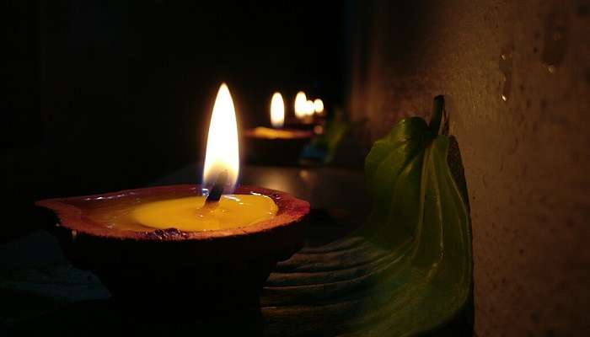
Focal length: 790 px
(1) how wide the clay oil lamp located at (185, 231) is, in centimeters? Number only.
Solution: 6.2
(2) Which is the far one, the green leaf located at (419, 227) or the clay oil lamp located at (185, 231)?
Solution: green leaf
(3) What's the distance from my viewpoint to the leaf stem located at (437, 114), in centimeters? Number only.
Solution: 26.8
(4) Planning a pinch grasp on the leaf stem located at (437, 114): how wide is it, in centimeters? Number only.
Solution: 0.3
